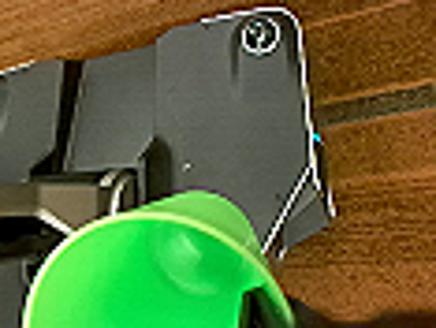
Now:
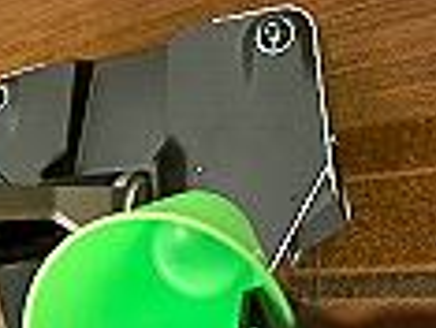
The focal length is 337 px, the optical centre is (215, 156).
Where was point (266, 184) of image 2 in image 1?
[253, 184]
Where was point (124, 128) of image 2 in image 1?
[111, 124]
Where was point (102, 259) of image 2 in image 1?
on the gripper
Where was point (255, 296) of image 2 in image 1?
on the gripper
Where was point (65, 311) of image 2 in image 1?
on the gripper
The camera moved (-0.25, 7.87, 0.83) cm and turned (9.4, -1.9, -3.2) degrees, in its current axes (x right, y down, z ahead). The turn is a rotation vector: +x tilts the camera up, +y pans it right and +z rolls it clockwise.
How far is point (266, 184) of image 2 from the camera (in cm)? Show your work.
Match in image 1: (253, 184)
Lens distortion: small
With the camera's turn undone = (253, 184) rotated by (-9.4, 1.9, 3.2) degrees = (262, 244)
Parallax in y = 244 − 184 = 60 px
Pixels from centre = 244 − 156 = 88 px
Depth = (focal length × move down − pixels from centre × move ahead) / parallax = (337 × 7.87 − 88 × 0.83) / 60 = (2652.19 − 73.04) / 60 = 2579.15 / 60 = 43.0 cm
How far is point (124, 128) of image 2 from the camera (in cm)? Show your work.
Match in image 1: (111, 124)
Lens distortion: small
With the camera's turn undone = (111, 124) rotated by (-9.4, 1.9, 3.2) degrees = (124, 174)
Parallax in y = 174 − 128 = 46 px
Pixels from centre = 174 − 156 = 18 px
Depth = (focal length × move down − pixels from centre × move ahead) / parallax = (337 × 7.87 − 18 × 0.83) / 46 = (2652.19 − 14.94) / 46 = 2637.25 / 46 = 57.3 cm
